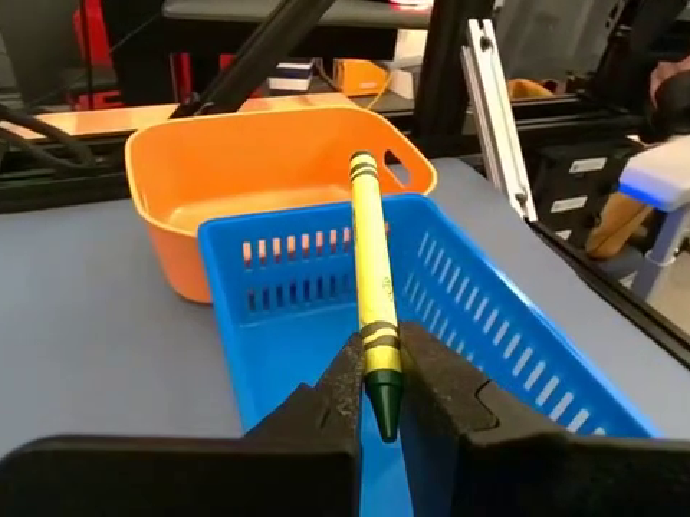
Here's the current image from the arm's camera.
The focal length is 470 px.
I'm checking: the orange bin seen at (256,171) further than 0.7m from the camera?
No
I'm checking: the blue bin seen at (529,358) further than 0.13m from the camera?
Yes
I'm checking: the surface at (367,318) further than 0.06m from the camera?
Yes
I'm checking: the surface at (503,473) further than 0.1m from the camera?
No
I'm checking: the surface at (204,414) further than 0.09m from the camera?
Yes
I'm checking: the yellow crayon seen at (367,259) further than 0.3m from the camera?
No
